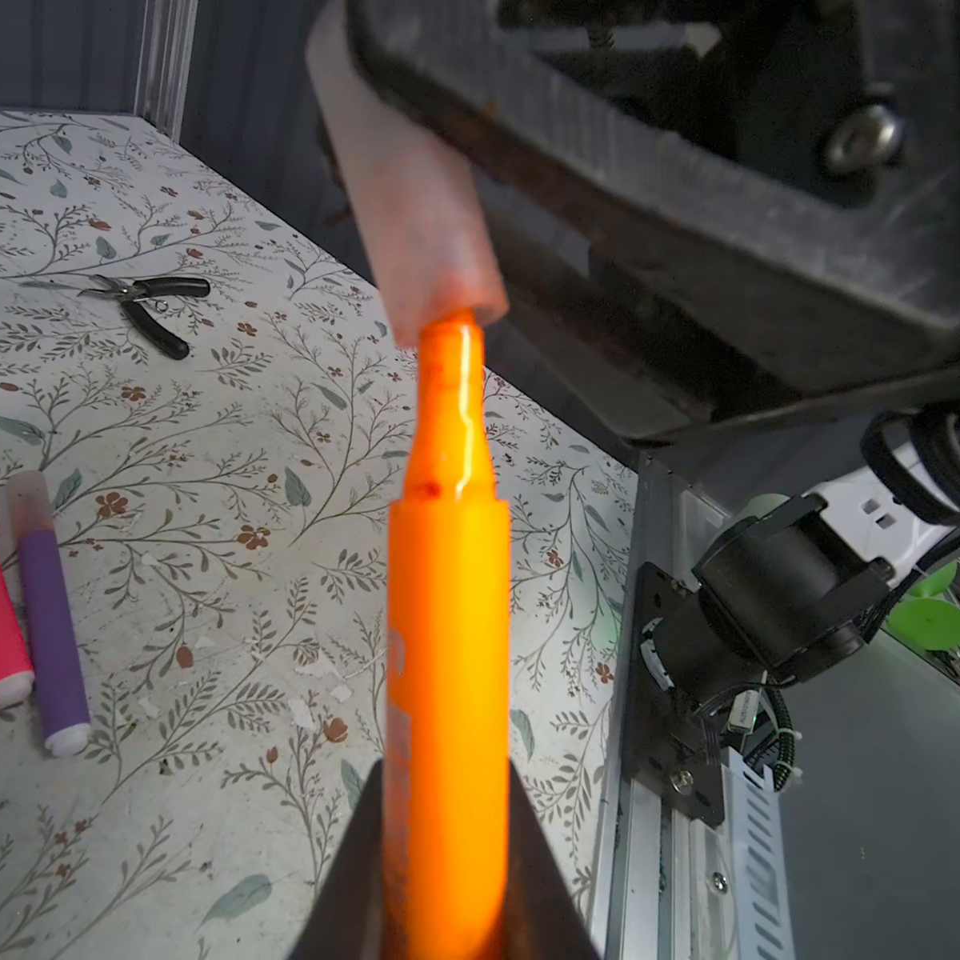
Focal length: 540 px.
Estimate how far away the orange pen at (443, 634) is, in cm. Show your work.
True size ≈ 1.4 cm
Edges: (387, 634), (510, 635)
Size in the image = √((510 − 387)² + (635 − 634)²) = 123 px
Depth = focal length × true size ÷ size in the image = 540 × 1.4 ÷ 123 = 6.1 cm
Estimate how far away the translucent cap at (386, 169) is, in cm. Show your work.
True size ≈ 1.4 cm
Edges: (342, 185), (452, 147)
Size in the image = √((452 − 342)² + (185 − 147)²) = 116 px
Depth = focal length × true size ÷ size in the image = 540 × 1.4 ÷ 116 = 6.5 cm
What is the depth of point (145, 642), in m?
0.254
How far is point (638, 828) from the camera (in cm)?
31.2
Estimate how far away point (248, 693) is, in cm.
26.1
